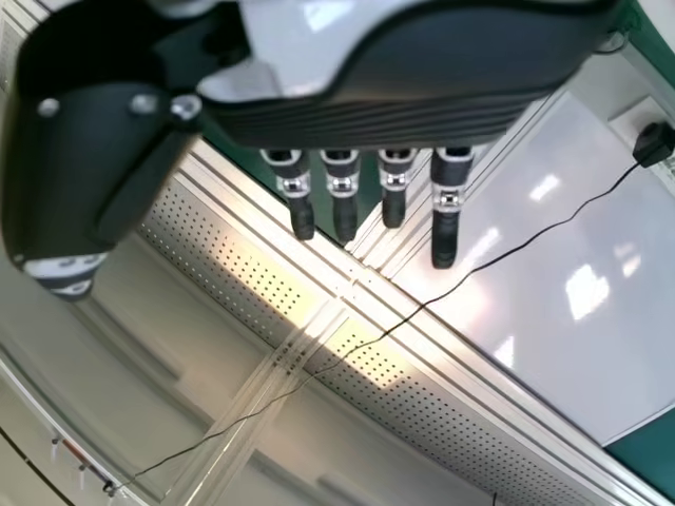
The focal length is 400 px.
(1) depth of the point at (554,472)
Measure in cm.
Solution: 80.7 cm
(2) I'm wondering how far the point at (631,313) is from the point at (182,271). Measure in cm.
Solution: 97.8 cm
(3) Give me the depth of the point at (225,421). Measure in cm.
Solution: 73.5 cm
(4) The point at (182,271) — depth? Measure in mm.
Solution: 932 mm
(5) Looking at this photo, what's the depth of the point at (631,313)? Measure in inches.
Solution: 24.0 in
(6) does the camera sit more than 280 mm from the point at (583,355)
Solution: yes
